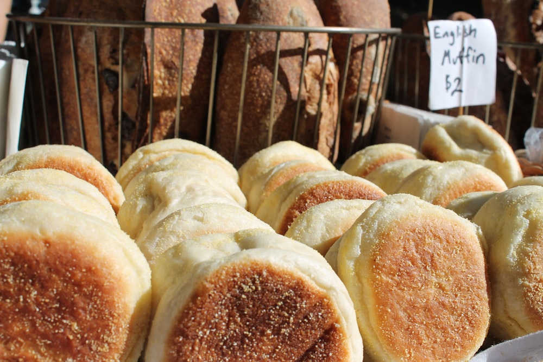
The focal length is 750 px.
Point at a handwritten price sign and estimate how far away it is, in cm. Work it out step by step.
Location: (461, 63)
Edge pixels: (458, 106), (465, 20)
Size in pixels = sqrt((465 - 458)^2 + (106 - 20)^2) = 86 px
Actual size ≈ 10.1 cm
Depth = focal length * actual size / size in pixels = 750 * 10.1 / 86 = 88.1 cm
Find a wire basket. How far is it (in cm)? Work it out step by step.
Location: (63, 124)
Edge pixels: (27, 86), (389, 72)
Size in pixels = sqrt((389 - 27)^2 + (86 - 72)^2) = 362 px
Actual size ≈ 39.6 cm
Depth = focal length * actual size / size in pixels = 750 * 39.6 / 362 = 82.0 cm
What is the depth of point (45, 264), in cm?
49.4
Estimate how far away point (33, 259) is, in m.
0.493
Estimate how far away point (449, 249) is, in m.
0.554
